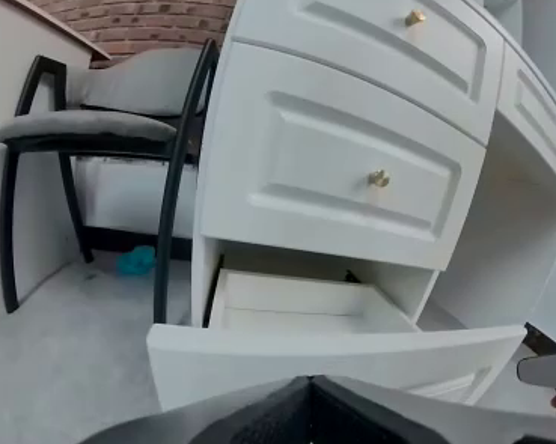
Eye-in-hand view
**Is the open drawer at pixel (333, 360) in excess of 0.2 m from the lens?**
no

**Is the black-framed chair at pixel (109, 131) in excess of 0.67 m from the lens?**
no

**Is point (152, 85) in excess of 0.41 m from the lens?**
yes

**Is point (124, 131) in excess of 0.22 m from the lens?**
yes

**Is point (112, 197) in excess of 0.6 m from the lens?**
yes

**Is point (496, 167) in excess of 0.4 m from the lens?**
yes

